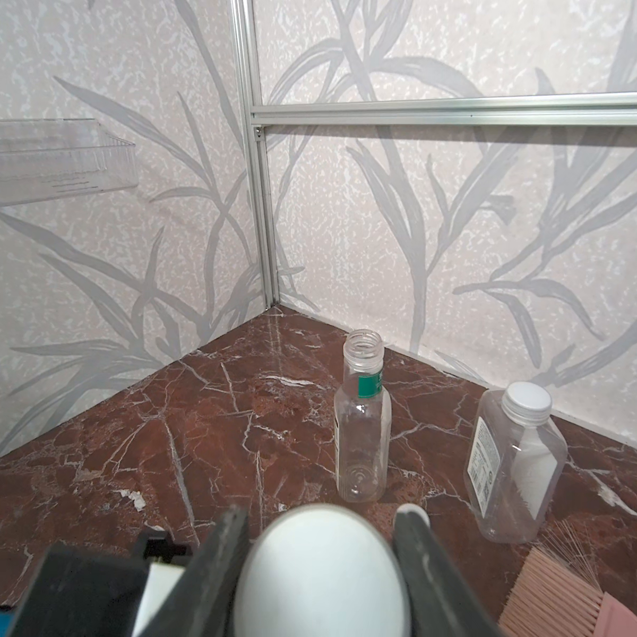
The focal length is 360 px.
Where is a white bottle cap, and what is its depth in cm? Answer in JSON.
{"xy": [525, 399], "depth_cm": 33.8}
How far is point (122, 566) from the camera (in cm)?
9.2
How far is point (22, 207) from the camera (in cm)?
51.7
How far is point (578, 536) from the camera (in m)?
0.394
